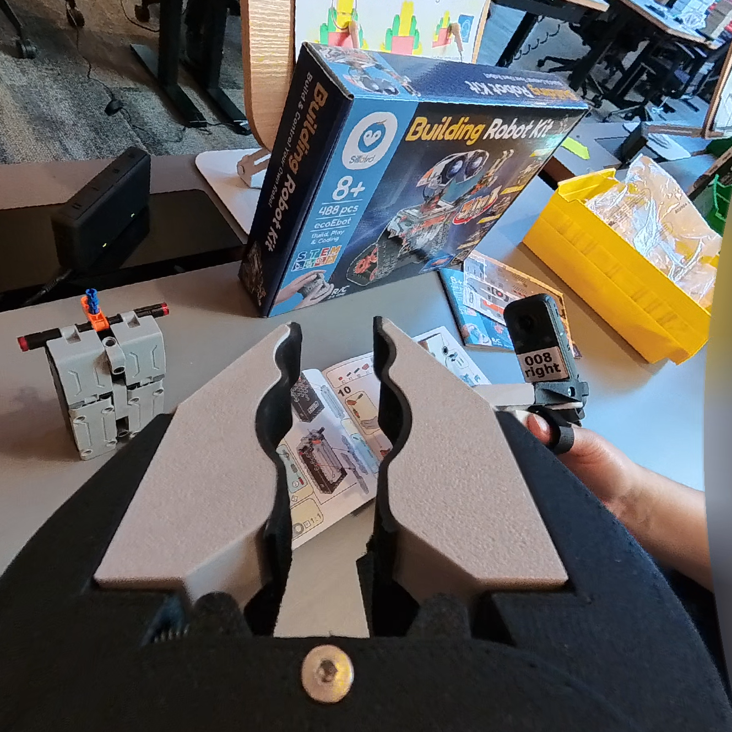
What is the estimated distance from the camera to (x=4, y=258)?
35.8 cm

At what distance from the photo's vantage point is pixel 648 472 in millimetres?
368

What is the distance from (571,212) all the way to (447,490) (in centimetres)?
68.2

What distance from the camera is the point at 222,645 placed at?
52 mm

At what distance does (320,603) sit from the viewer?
0.31m

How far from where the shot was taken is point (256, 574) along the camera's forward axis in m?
0.07

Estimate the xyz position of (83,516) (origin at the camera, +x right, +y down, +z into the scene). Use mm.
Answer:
(-47, 25, 70)

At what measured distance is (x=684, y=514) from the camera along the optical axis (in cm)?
36.9

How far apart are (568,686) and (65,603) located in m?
0.06

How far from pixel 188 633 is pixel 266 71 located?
374 millimetres

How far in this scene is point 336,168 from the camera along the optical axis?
0.31 m

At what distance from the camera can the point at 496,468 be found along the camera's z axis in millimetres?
83

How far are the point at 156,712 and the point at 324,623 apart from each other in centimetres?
29.5

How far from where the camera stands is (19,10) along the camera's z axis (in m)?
1.73

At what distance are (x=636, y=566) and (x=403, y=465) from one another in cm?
3.7

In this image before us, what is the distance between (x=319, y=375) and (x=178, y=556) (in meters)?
0.34

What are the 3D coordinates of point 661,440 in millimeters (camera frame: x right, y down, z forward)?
(363, 94, 573)

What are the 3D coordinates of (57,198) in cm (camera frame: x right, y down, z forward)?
(-30.3, -16.3, 41.6)
